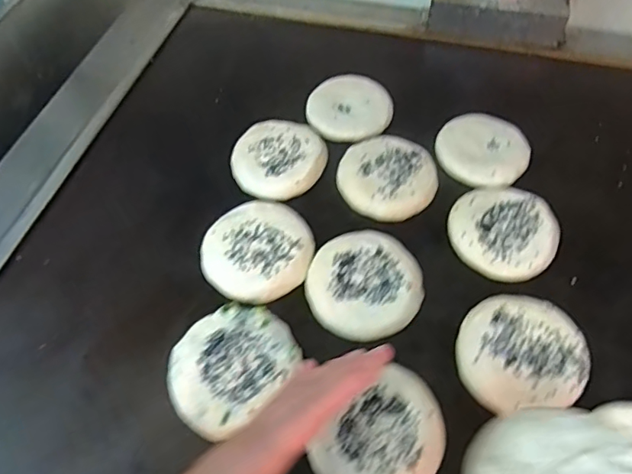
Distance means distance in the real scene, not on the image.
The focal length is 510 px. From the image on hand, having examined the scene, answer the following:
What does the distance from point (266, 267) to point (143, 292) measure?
0.137 meters

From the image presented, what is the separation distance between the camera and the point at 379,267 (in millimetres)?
538

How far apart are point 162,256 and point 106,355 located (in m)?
0.120

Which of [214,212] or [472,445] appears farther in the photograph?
[214,212]

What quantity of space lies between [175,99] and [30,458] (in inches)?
18.71

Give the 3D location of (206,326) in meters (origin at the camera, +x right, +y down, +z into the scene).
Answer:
(-0.108, 0.088, 0.503)

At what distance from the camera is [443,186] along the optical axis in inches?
24.31

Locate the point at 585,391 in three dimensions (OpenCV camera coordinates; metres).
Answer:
(0.246, 0.141, 0.466)

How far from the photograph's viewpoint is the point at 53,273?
22.55 inches

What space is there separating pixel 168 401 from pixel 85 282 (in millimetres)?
183

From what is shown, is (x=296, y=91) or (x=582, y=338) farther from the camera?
(x=296, y=91)

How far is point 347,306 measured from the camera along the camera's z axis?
1.689 feet

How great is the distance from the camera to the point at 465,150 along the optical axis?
0.644 meters

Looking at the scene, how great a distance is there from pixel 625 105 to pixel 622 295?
11.89 inches

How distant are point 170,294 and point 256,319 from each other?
10.4cm

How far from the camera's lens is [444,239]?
0.576 meters

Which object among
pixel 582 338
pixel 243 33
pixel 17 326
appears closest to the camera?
pixel 582 338

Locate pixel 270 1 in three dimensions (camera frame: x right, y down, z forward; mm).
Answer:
(-79, -406, 880)

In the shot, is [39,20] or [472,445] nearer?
[472,445]

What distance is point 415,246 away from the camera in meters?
0.581

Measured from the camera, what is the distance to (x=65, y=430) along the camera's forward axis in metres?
0.468

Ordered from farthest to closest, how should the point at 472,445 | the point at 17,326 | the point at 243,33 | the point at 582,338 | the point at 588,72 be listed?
the point at 243,33
the point at 588,72
the point at 17,326
the point at 582,338
the point at 472,445

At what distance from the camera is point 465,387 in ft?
1.565
